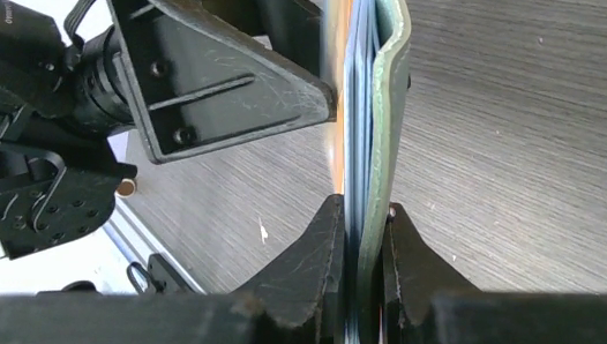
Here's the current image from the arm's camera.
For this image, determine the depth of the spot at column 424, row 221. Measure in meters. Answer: About 0.302 meters.
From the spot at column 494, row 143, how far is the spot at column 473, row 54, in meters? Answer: About 0.052 meters.
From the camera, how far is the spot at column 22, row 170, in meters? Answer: About 0.308 meters.
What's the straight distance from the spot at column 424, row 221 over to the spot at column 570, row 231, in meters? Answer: About 0.092 meters.
